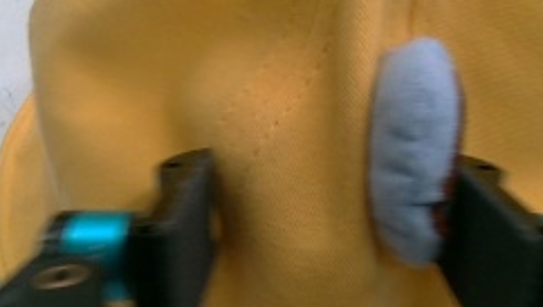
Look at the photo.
**Tell me how far into the scene the pale blue fuzzy ear near (413,149) sits, measured from the camera. Give it in centimetres. Digits only.**
7.9

**What depth does the camera see pixel (3,270) at (centimetres)? Digits only.**
16.0

**How far does pixel (485,166) lie from the point of view of this shot (centimetres)? Digits only.**
8.9

**how far apart the pale blue fuzzy ear near (413,149) and pixel (3,270)
Give it in centimetres. Digits only.**
14.4

**Find the distance between pixel (180,157) and pixel (187,30). Give it in centimetres. Digits only.**
2.6

**Based on this photo, what's the distance between pixel (485,166) and pixel (295,263) (centimetres)? Digits only.**
3.9

**For this image, determine the depth of pixel (180,157). Give it in centimetres. Digits only.**
9.2

